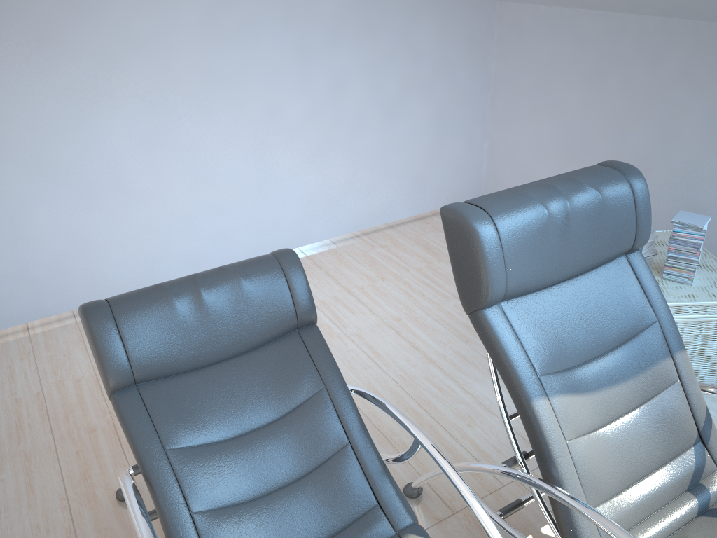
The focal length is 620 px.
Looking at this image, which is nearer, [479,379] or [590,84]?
[479,379]

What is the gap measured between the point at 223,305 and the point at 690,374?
5.04ft

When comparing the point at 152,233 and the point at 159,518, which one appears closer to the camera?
the point at 159,518

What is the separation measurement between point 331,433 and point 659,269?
186 cm

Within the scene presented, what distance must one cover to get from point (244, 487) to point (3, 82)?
7.84 feet

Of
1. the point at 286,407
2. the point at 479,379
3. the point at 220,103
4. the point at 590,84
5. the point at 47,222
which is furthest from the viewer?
the point at 590,84

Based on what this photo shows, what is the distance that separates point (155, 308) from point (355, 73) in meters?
2.53

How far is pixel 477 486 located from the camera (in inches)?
97.1

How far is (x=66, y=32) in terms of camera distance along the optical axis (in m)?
3.07

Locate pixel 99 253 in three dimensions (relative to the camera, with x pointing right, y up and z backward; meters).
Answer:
(-1.50, 0.09, -3.60)

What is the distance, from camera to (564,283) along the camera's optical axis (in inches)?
77.5

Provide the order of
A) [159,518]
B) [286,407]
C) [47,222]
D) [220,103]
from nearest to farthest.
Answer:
[159,518]
[286,407]
[47,222]
[220,103]

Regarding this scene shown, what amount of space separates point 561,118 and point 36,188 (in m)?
3.22

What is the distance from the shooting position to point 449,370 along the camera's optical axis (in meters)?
3.12

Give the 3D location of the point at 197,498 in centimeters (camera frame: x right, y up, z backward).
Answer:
(-46, -66, -177)

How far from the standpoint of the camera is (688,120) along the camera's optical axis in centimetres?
337

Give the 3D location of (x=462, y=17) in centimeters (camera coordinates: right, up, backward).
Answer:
(71, 172, -424)

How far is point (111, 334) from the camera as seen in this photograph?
1886 millimetres

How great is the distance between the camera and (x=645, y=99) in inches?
140

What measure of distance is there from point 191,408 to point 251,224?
2228 mm

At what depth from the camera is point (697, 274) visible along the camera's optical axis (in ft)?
9.49

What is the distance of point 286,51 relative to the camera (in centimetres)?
369

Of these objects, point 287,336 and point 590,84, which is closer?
point 287,336
